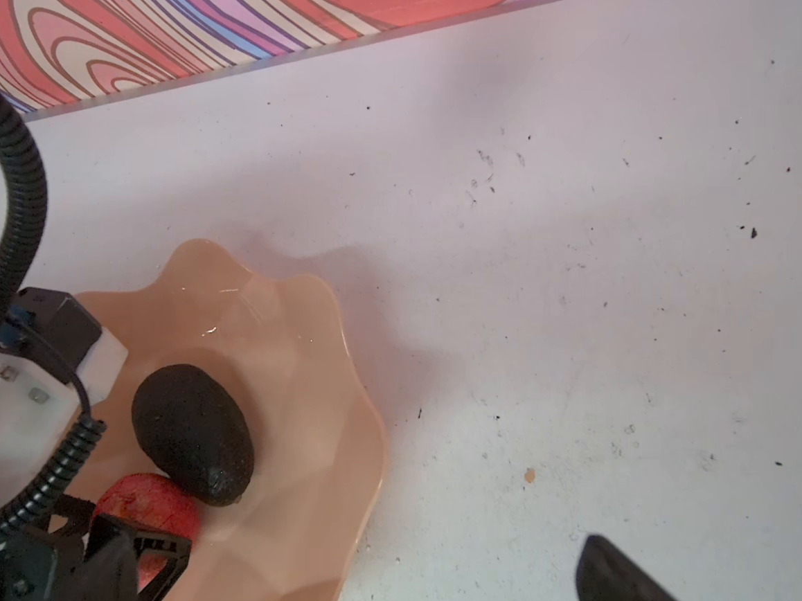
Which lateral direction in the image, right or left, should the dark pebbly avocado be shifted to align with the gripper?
right

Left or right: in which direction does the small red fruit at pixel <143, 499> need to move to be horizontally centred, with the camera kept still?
right

